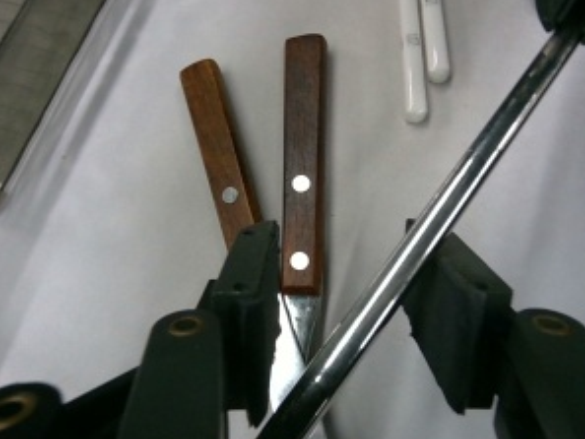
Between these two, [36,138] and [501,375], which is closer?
[501,375]

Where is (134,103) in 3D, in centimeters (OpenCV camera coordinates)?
(-6.7, -5.0, 18.5)

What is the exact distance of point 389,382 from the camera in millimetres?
131

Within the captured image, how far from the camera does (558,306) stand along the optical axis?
0.415ft

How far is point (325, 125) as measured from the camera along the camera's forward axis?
0.528 ft

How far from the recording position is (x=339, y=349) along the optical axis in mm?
76

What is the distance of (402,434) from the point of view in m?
0.126

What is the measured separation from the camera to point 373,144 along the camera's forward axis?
155 mm

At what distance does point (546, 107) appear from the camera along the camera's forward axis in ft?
0.473

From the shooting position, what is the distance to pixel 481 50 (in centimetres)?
15.6

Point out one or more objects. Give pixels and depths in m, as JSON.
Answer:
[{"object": "utensil", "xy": [440, 215], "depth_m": 0.081}]

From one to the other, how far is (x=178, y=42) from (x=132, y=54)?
22mm

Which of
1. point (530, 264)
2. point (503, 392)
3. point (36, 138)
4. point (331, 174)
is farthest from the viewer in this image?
point (36, 138)

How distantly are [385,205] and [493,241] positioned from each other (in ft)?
0.121

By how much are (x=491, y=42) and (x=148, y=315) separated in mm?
161

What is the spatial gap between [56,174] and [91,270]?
0.158 feet

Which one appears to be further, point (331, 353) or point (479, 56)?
point (479, 56)

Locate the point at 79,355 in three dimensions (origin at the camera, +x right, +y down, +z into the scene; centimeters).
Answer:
(-7.8, 5.0, 15.8)
